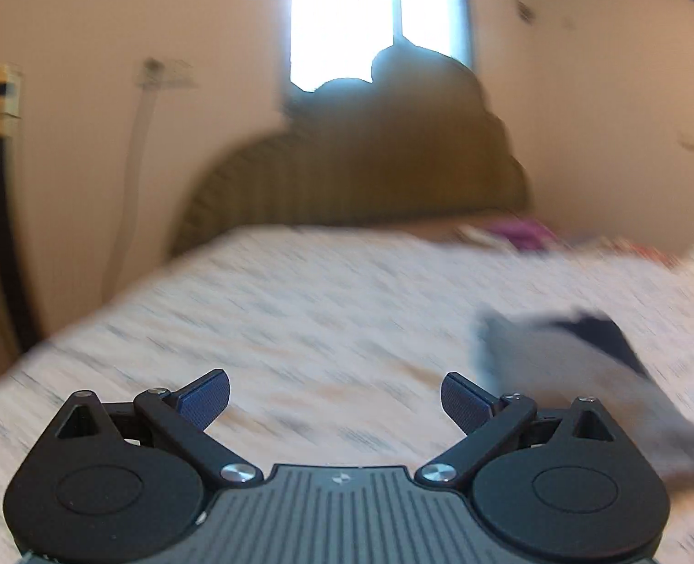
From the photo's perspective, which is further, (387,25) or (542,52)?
(542,52)

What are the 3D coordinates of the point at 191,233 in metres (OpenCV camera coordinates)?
(-0.431, -0.137, 0.879)

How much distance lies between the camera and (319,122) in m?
1.02

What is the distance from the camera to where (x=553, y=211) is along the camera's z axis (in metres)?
1.98

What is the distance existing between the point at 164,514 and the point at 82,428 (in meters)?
0.05

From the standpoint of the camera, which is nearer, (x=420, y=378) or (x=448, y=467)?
(x=448, y=467)

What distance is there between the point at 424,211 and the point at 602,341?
1.15 meters

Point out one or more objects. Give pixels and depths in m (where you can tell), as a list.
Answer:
- bright window (371, 32)
- olive headboard (357, 178): 1.159 m
- patterned bedspread (298, 317): 0.449 m
- folded grey-and-navy garment (569, 367): 0.275 m

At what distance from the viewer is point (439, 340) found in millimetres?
405

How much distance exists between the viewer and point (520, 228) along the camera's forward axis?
3.452 feet

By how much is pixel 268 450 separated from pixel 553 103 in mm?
2524

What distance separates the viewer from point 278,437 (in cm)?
24.6

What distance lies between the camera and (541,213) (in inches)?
80.81

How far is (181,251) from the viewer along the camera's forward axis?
87.4 centimetres

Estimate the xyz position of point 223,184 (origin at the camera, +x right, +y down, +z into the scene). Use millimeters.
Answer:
(-345, -278, 895)

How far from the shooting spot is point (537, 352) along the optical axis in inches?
11.56

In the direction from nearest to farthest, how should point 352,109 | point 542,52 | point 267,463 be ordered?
point 267,463 → point 352,109 → point 542,52

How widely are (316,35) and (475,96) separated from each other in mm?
872
